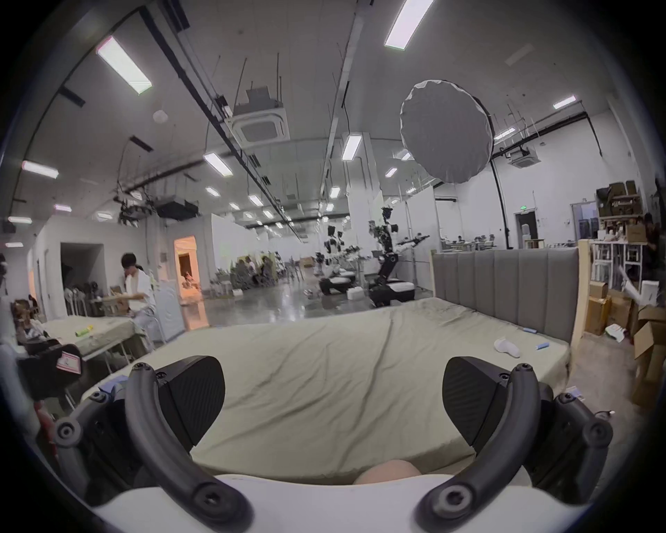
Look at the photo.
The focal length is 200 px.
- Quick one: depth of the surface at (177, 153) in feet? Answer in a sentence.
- Along the camera's viewing axis, the surface at (177, 153) is 16 ft out.
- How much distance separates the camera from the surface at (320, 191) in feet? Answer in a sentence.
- By my estimate, the surface at (320, 191) is 28 ft from the camera.
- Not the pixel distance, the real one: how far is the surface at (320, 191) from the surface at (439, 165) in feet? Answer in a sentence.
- The distance of the surface at (320, 191) from the surface at (439, 165) is about 26 ft.
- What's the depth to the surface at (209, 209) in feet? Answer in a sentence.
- The estimated depth of the surface at (209, 209) from the camera is 25 ft.
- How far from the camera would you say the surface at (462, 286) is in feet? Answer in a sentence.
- The surface at (462, 286) lies at roughly 4 ft from the camera.
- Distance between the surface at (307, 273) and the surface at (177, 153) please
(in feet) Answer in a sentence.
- The distance of the surface at (307, 273) from the surface at (177, 153) is about 23 ft.
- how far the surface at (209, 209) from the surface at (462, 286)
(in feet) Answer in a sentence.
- The direct distance between the surface at (209, 209) and the surface at (462, 286) works out to 32 ft.
